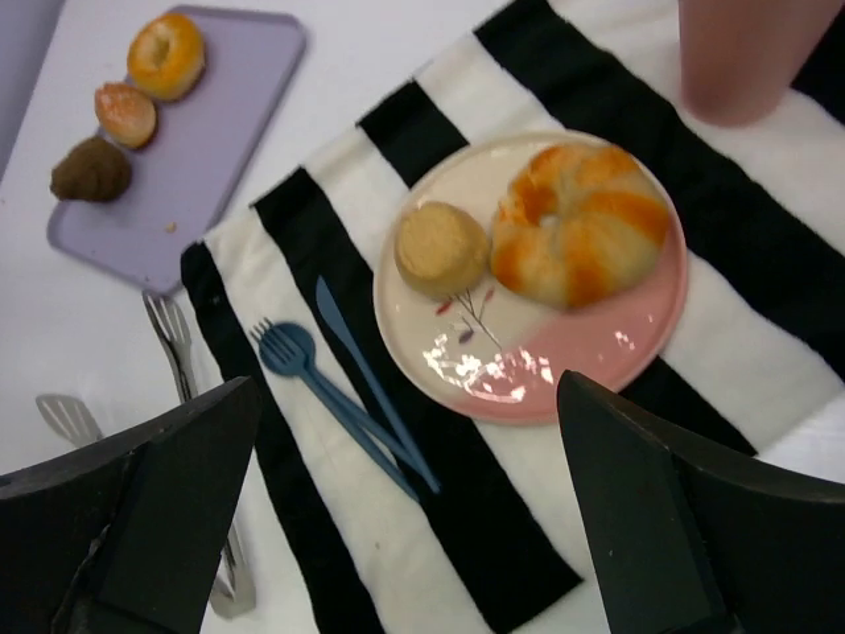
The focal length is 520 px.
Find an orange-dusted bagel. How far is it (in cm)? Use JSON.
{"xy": [600, 245], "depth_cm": 29.2}
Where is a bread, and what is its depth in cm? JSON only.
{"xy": [441, 250], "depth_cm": 33.7}
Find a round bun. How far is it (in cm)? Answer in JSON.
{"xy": [165, 60], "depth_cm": 52.2}
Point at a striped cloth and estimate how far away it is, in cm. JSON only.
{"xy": [473, 560], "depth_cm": 31.9}
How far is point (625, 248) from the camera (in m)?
0.289
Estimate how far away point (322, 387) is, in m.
0.379
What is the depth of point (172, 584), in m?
0.099
